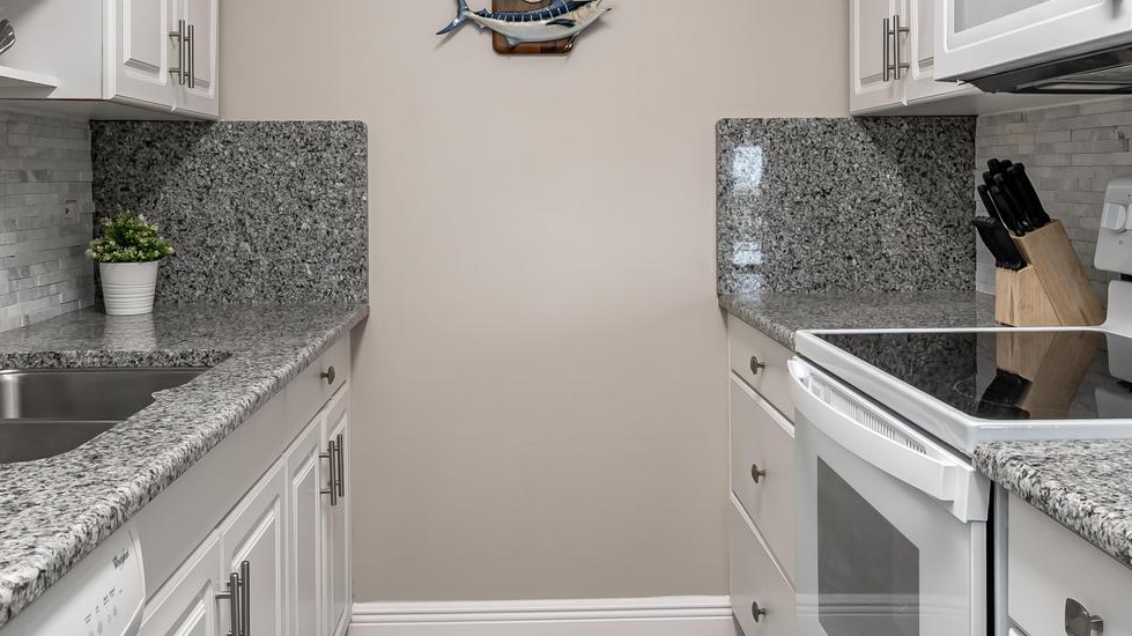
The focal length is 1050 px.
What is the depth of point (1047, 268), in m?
2.044
